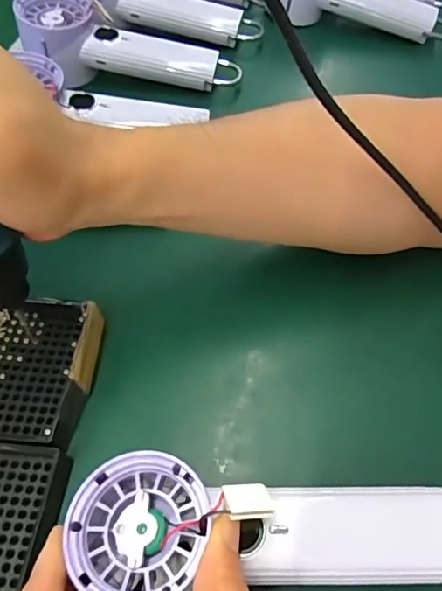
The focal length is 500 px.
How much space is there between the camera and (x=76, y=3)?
1.469 feet

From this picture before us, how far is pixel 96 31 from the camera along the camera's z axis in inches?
17.61

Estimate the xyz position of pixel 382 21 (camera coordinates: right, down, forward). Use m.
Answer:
(0.163, -0.277, 0.486)

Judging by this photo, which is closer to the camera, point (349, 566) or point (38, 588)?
point (38, 588)

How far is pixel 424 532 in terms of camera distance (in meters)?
0.227

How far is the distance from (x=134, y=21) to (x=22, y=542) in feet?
1.495

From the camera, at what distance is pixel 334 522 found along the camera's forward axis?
0.752 feet

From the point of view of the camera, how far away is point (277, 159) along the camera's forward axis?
254mm

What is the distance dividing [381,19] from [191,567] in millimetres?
508

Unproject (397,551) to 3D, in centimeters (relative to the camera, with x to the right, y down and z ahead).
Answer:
(8.0, 11.6, 22.3)

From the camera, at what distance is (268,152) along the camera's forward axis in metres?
0.252

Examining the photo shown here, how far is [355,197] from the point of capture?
0.901 ft

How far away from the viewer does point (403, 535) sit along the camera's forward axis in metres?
0.226

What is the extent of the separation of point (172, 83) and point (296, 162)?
252mm

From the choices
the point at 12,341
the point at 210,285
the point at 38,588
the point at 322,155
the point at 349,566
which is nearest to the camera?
the point at 38,588

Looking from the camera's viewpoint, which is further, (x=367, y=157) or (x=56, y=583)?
(x=367, y=157)

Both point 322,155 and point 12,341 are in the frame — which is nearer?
point 322,155

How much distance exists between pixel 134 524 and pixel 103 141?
171 mm

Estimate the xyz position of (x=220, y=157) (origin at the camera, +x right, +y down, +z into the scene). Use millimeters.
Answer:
(0, -69, 247)

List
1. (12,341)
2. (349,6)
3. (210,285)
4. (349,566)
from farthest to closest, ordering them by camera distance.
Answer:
1. (349,6)
2. (210,285)
3. (12,341)
4. (349,566)

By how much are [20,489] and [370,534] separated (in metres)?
0.180

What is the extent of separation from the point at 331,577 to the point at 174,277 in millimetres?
215

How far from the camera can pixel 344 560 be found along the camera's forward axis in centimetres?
22.2
